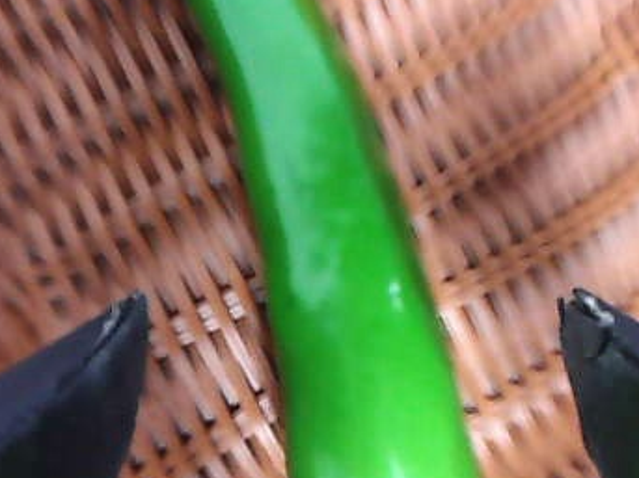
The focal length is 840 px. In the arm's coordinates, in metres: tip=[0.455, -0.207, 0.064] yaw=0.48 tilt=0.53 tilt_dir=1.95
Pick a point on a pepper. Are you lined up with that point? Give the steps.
Pepper: pixel (310, 207)
Where the gripper would land: (358, 320)
Gap right in the image ~ -0.008 m
Gap up in the image ~ 0.018 m
Image right, in the arm's axes = (cos(yaw), sin(yaw)) = (cos(0.48), sin(0.48)) = (0.887, 0.462)
Image up, in the arm's axes = (-sin(yaw), cos(yaw)) = (-0.462, 0.887)
Move = gap right * image right + gap up * image up = -0.008 * (0.887, 0.462) + 0.018 * (-0.462, 0.887) = (-0.015, 0.012) m
Goal = tip + move = (0.455, -0.207) + (-0.015, 0.012) = (0.440, -0.195) m
Length of the move = sqrt((-0.015)**2 + 0.012**2) = 0.019 m
Lined up (within 0.02 m)? 0.019 < 0.02, so yes
